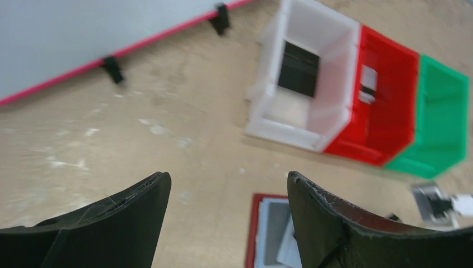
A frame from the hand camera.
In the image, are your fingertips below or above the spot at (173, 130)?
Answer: below
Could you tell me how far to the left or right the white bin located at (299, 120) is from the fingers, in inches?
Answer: 3.9 in right
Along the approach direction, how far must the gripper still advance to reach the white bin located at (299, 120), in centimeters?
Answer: approx. 18.5 cm
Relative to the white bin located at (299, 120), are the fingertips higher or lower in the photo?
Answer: lower
